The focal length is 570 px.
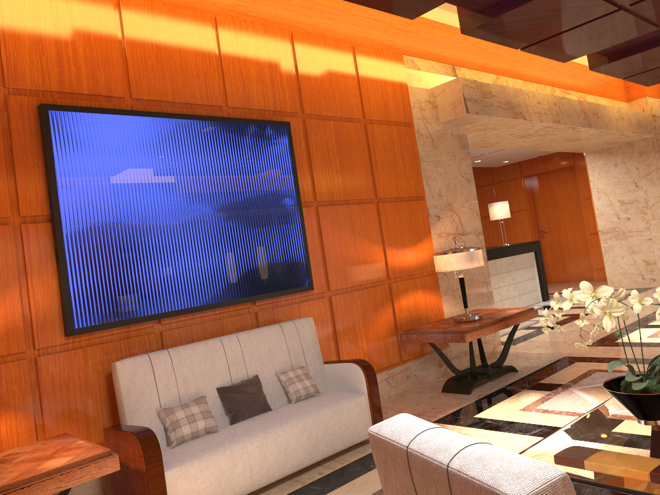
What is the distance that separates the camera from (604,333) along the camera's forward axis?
6.89 meters

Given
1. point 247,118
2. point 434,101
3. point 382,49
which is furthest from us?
point 434,101

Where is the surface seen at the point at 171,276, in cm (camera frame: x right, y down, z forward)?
(-111, 36, 397)

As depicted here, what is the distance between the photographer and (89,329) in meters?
3.55

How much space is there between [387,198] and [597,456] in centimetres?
382

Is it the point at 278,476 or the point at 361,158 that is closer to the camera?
the point at 278,476

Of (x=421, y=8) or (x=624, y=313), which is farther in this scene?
(x=421, y=8)

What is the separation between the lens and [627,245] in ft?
36.1

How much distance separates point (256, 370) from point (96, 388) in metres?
1.05

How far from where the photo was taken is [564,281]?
13662 millimetres

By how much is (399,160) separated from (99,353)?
11.5ft

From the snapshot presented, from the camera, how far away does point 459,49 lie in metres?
7.07

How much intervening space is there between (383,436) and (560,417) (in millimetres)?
3321

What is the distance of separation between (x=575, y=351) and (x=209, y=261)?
4179 mm

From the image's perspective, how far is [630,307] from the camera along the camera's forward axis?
2.33 metres

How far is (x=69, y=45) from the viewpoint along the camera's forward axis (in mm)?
3784

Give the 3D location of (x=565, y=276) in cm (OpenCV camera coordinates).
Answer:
(563, 125, 1364)

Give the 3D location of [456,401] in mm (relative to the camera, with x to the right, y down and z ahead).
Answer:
(1089, 1518, 4911)

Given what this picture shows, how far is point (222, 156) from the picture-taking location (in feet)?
14.4

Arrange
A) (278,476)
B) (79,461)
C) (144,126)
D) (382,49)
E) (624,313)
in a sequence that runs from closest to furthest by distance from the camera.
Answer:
1. (624,313)
2. (79,461)
3. (278,476)
4. (144,126)
5. (382,49)

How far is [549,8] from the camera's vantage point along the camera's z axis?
5.07 m

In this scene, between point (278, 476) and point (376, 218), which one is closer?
point (278, 476)

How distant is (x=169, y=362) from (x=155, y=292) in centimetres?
51
